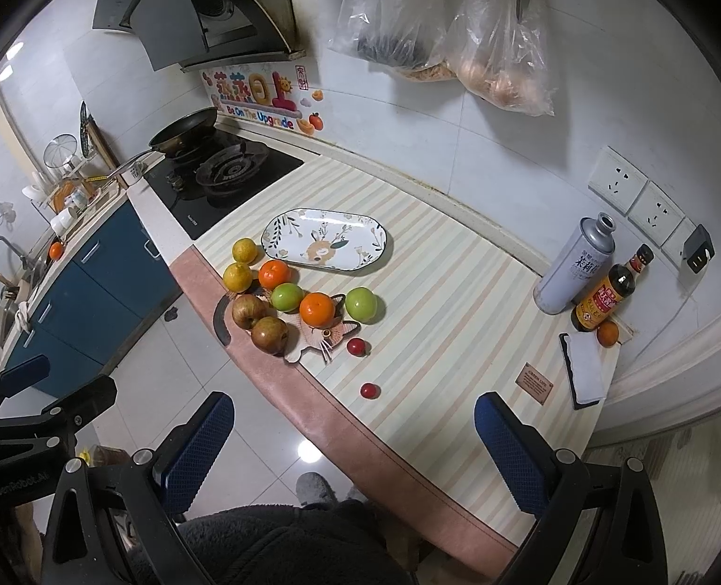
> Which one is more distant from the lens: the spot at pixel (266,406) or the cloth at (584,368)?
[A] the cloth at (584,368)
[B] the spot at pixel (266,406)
B
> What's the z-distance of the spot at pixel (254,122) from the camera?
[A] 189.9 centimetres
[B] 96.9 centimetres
B
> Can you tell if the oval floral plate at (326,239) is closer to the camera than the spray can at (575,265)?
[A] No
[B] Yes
A
